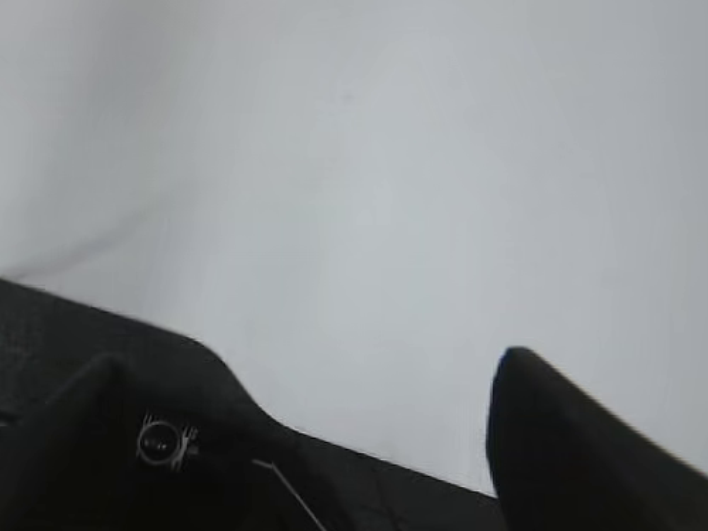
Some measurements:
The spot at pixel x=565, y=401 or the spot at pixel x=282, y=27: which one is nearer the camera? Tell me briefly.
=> Should be the spot at pixel x=565, y=401.
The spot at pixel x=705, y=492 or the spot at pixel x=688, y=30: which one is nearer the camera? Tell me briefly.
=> Should be the spot at pixel x=705, y=492.
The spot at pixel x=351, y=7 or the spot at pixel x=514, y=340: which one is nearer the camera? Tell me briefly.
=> Should be the spot at pixel x=514, y=340.
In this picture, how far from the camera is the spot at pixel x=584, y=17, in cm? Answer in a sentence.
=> The spot at pixel x=584, y=17 sits about 31.5 centimeters away.
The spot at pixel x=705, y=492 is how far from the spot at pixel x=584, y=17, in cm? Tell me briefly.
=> approx 27.9 centimeters
